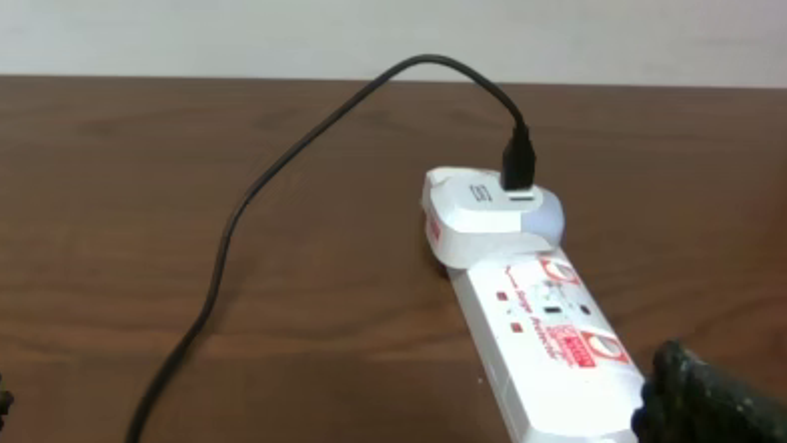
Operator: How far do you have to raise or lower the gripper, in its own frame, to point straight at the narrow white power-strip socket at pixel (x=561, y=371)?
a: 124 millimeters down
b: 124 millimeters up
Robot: a
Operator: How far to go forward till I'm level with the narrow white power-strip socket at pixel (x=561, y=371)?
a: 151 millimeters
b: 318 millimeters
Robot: a
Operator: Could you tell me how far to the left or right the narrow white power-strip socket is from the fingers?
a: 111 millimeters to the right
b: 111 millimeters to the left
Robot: a
